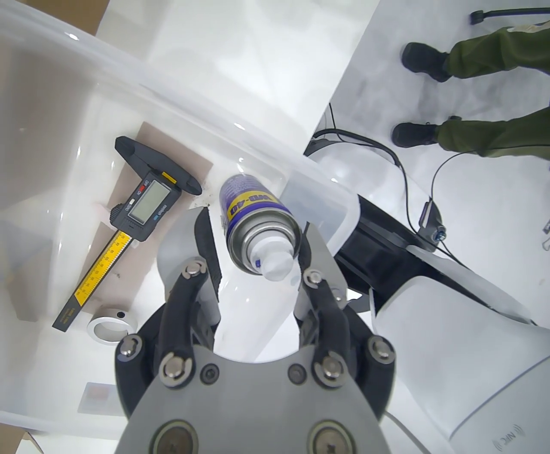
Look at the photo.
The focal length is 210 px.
**The digital caliper at pixel (129, 223) is how far from the camera (mm)? Format: JSON**
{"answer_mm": 173}

**Say how much deeper the surface at (466, 187) sits than the surface at (195, 280). Answer in mm. Format: JSON**
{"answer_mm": 1030}

**The surface at (380, 52) is less than 400 mm from camera, true? Format: JSON**
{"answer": false}

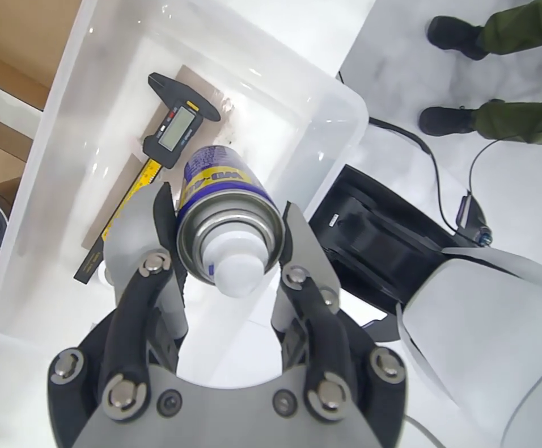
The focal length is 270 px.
**The blue-and-yellow-labelled metal spray can at pixel (215, 177) is how far from the camera (mm)? Format: JSON**
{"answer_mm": 117}

**The black digital caliper at pixel (176, 129) is less than 110 mm from camera, true? Format: JSON**
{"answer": false}

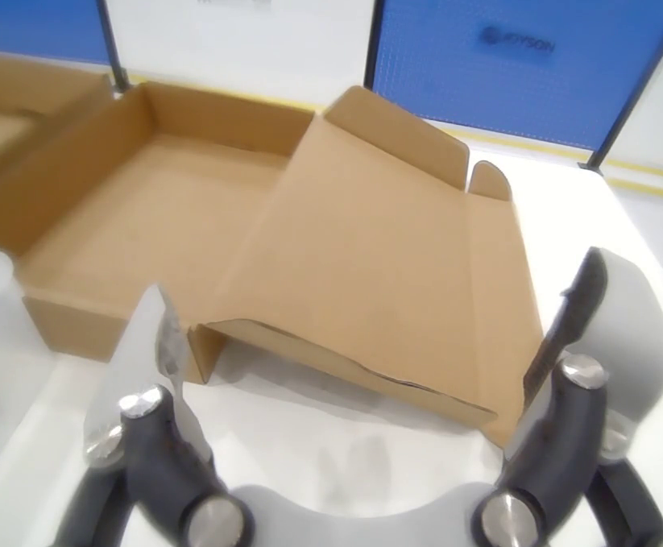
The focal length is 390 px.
**The surface at (285, 366) is how far from the camera (mm)? Format: JSON**
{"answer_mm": 303}

**The surface at (229, 299) is less than 100 mm from camera, true? Format: JSON**
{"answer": false}

